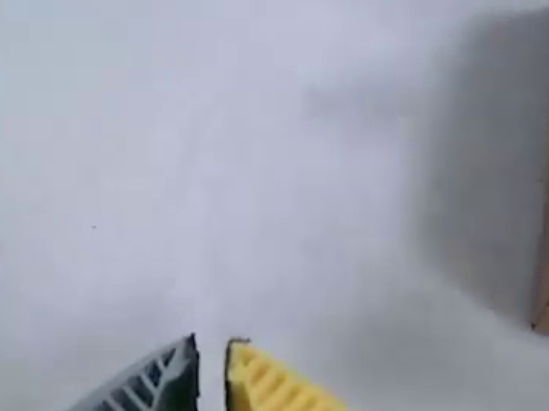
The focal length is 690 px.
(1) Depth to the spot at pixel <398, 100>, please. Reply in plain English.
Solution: The spot at pixel <398, 100> appears at a camera distance of 240 millimetres.
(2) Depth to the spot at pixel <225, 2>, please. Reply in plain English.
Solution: The spot at pixel <225, 2> appears at a camera distance of 270 millimetres.
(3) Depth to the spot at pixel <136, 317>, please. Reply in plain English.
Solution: The spot at pixel <136, 317> appears at a camera distance of 194 millimetres.
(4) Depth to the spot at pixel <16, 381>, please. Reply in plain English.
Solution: The spot at pixel <16, 381> appears at a camera distance of 183 millimetres.
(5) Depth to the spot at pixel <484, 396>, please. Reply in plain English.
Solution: The spot at pixel <484, 396> appears at a camera distance of 181 millimetres.
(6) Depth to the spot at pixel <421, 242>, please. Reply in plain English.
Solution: The spot at pixel <421, 242> appears at a camera distance of 207 millimetres.
